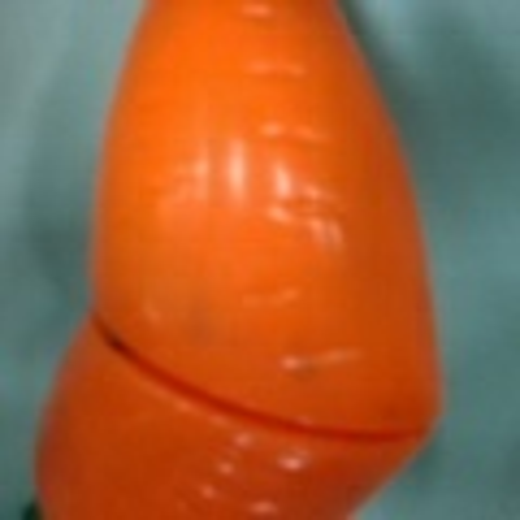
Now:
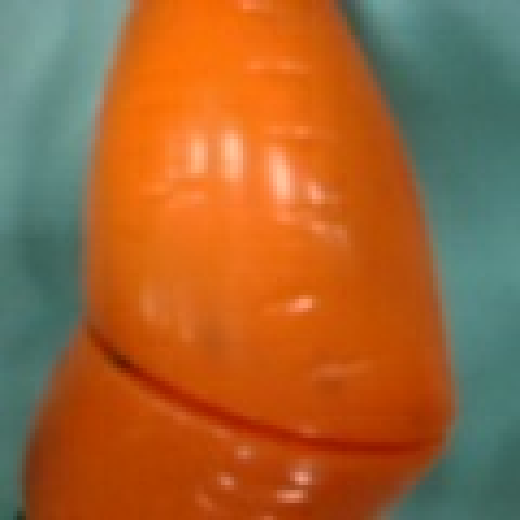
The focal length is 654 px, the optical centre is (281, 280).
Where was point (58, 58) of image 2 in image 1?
[70, 67]
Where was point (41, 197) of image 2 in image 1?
[52, 198]
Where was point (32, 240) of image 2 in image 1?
[44, 239]
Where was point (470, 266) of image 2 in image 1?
[461, 265]
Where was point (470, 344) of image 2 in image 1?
[461, 340]
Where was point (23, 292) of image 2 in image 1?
[36, 289]
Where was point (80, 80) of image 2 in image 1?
[90, 88]
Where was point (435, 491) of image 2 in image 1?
[427, 480]
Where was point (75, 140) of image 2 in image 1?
[86, 145]
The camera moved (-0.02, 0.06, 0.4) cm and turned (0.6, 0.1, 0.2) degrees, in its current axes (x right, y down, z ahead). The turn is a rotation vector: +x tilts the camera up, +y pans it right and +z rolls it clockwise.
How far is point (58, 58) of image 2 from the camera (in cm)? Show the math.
Match in image 1: (70, 67)
Lens distortion: small
Without the rotation = (70, 67) rotated by (-0.6, -0.1, -0.2) degrees = (69, 75)
Shift in y = 75 - 58 = 17 px
Pixels from centre = 75 - 280 = -205 px
Depth = (focal length * move down - pixels from centre * move ahead) / shift = (654 * 0.06 - (-205) * 0.4) / 17 = (39.24 - (-82)) / 17 = 121.24 / 17 = 7.1 cm
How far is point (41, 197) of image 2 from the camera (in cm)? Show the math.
Match in image 1: (52, 198)
Lens distortion: small
Without the rotation = (52, 198) rotated by (-0.6, -0.1, -0.2) degrees = (51, 206)
Shift in x = 51 - 41 = 10 px
Pixels from centre = 51 - 281 = -230 px
Depth = (focal length * move right - pixels from centre * move ahead) / shift = (654 * (-0.02) - (-230) * 0.4) / 10 = (-13.08 - (-92)) / 10 = 78.92 / 10 = 7.9 cm
